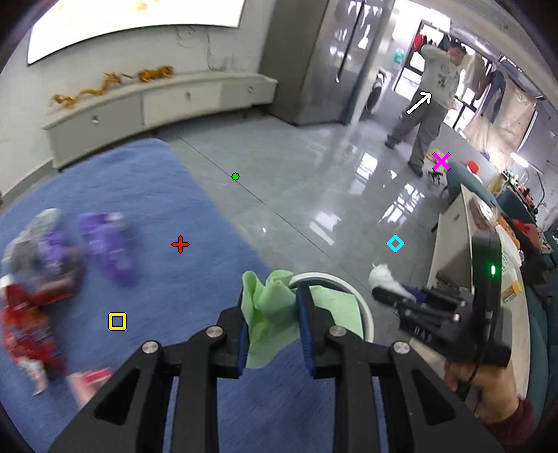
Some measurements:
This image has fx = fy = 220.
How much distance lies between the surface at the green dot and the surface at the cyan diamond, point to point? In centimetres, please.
93.0 cm.
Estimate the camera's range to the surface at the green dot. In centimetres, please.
106.9 cm.
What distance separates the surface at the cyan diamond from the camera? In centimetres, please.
103.4 cm.
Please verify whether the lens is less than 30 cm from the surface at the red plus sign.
Yes.
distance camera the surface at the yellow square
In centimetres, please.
13.3 cm.
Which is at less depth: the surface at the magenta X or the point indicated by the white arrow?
The point indicated by the white arrow.
